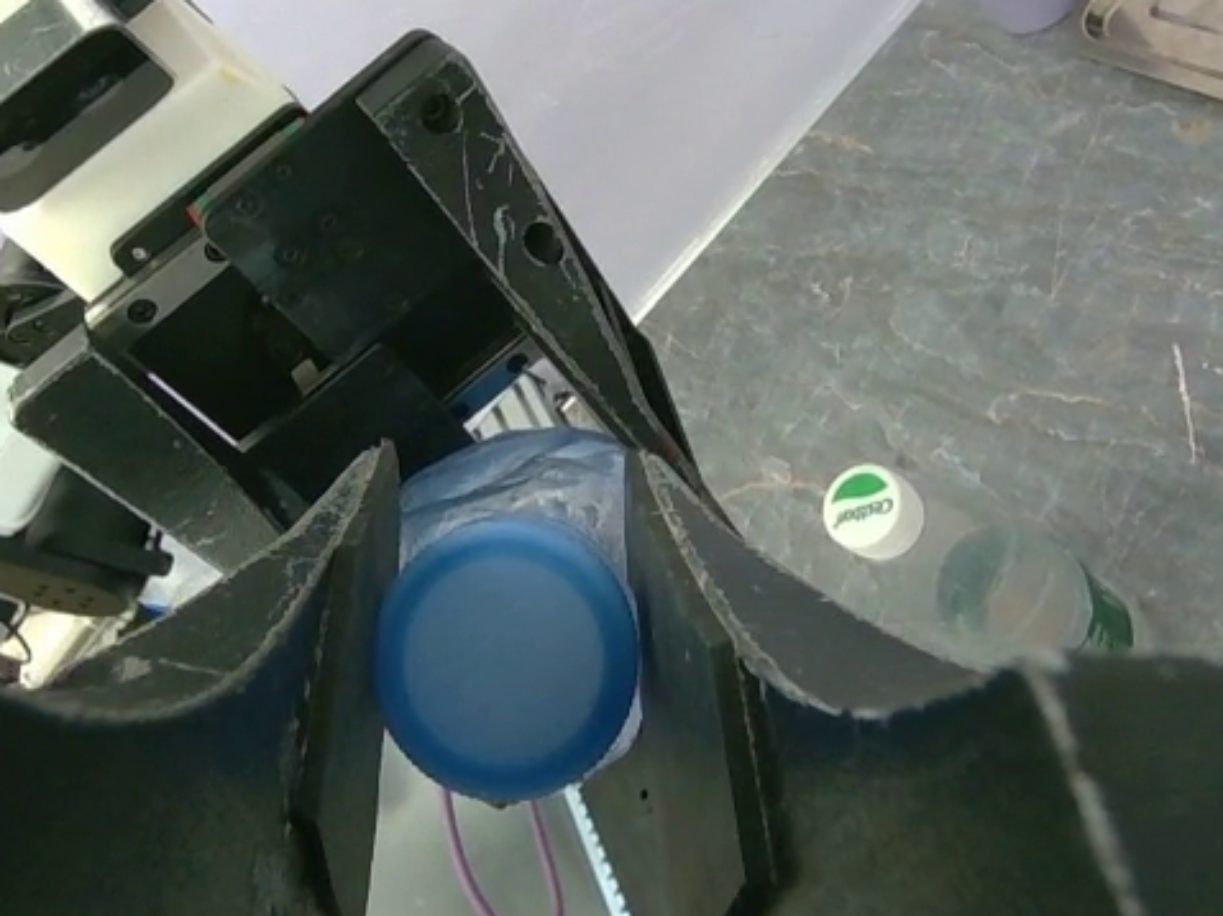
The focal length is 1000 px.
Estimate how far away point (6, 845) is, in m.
0.030
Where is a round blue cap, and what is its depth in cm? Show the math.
Location: (510, 625)
Edge pixels: (507, 515), (507, 802)
Size in the image = 802 − 515 = 287 px
Real size ≈ 3.2 cm
Distance = focal length × real size ÷ size in the image = 1000 × 3.2 ÷ 287 = 11.1 cm
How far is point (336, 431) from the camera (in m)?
0.228
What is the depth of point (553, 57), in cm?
78.0
